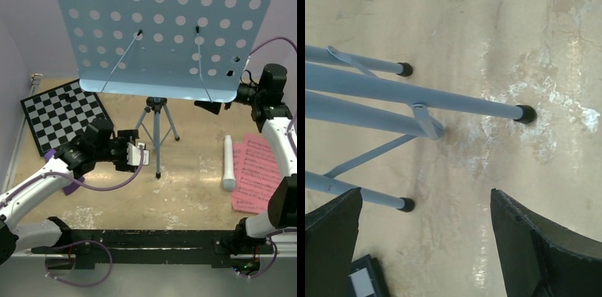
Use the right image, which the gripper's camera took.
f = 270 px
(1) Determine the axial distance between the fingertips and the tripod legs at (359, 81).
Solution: 0.051 m or so.
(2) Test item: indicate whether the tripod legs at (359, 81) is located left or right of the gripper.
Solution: left
